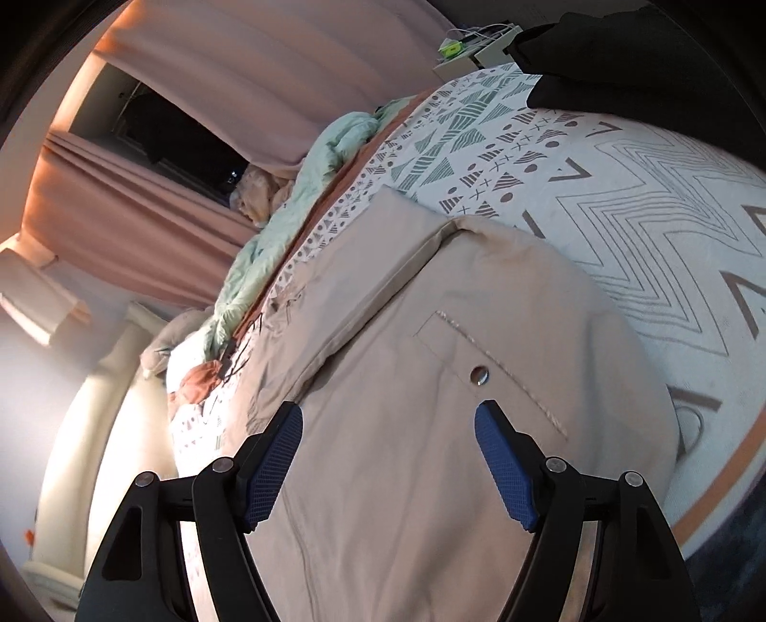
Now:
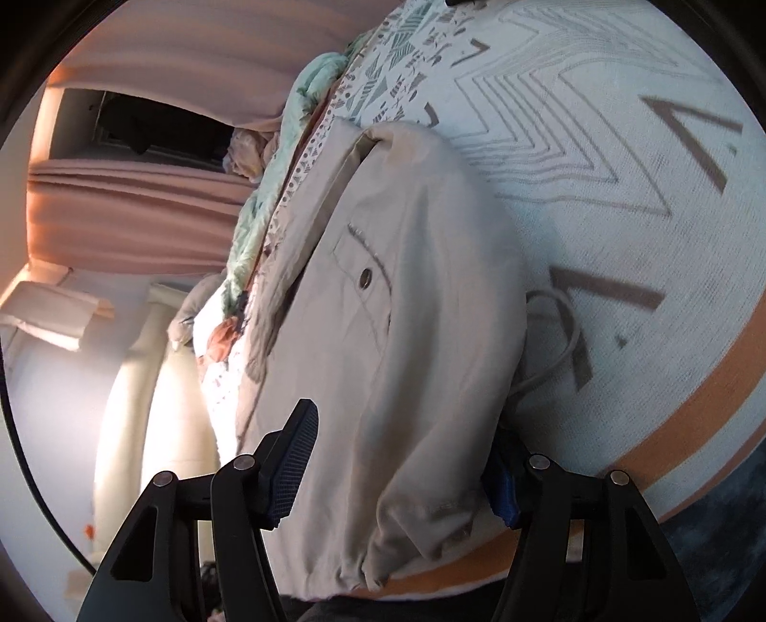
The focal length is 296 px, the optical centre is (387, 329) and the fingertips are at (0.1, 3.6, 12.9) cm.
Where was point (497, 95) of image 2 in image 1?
[607, 231]
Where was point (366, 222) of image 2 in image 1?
[467, 317]
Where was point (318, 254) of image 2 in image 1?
[392, 333]
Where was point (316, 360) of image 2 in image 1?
[398, 444]
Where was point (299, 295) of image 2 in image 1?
[355, 368]
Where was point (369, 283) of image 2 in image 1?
[487, 381]
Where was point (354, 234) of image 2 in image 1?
[450, 325]
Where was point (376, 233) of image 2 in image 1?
[486, 332]
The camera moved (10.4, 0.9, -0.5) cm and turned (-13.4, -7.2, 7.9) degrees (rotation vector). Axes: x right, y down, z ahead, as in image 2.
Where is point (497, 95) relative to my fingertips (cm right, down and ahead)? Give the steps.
In image 1: (607, 231)
Lens distortion: too large to triangulate
Depth by eye ≈ 12.6 cm
Right of the camera ≈ 6.6 cm
Down from the camera ≈ -14.0 cm
From the fingertips = (right, down, depth) − fingertips = (6.6, -14.0, 12.6) − (0.1, 3.6, 12.9) = (6.5, -17.6, -0.3) cm
Would the fingertips close on that exact spot? no
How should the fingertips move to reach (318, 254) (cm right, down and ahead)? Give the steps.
In image 1: (392, 333)
Lens distortion: small
Without the rotation = (392, 333) rotated by (13.4, 7.2, -7.9) degrees = (426, 259)
Disparity in x = 426 − 318 = 108 px
Pixels from centre = 426 − 387 = 39 px
Depth = (focal length × move right − pixels from centre × move ahead) / disparity = (296 × 10.4 − 39 × (-0.5)) / 108 = (3078.4 − (-19.5)) / 108 = 3097.9 / 108 = 28.7 cm
Right of the camera ≈ -6.9 cm
Down from the camera ≈ -7.5 cm
From the fingertips = (right, down, depth) − fingertips = (-6.9, -7.5, 28.7) − (0.1, 3.6, 12.9) = (-7.0, -11.1, 15.8) cm
Would the fingertips close on that exact spot? no
